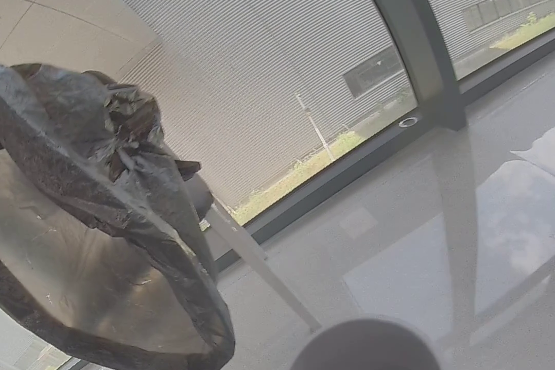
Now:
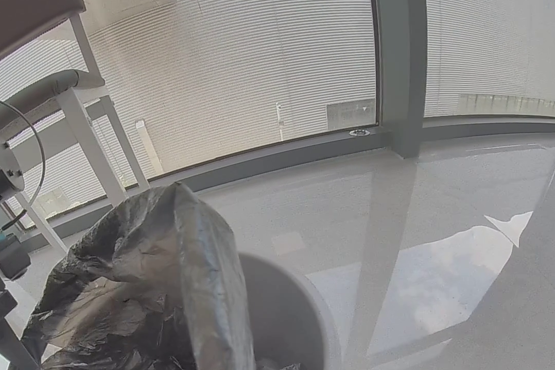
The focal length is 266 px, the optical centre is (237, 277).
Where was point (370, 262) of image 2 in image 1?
[462, 250]
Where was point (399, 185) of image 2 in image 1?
[460, 163]
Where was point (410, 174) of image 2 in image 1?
[465, 147]
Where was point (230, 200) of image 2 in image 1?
[320, 226]
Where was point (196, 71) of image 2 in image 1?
[248, 125]
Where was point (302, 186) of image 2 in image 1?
[377, 192]
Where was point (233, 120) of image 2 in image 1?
[294, 153]
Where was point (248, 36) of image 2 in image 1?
[280, 77]
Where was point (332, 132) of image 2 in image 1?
[383, 130]
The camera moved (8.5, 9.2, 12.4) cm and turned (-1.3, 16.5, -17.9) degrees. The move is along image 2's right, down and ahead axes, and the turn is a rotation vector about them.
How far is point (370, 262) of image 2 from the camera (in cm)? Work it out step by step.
Same point in image 1: (462, 250)
Lens distortion: too large to triangulate
Estimated depth ~ 49.4 cm
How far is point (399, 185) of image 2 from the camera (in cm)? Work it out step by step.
Same point in image 1: (460, 163)
Lens distortion: too large to triangulate
Estimated depth ~ 64.3 cm
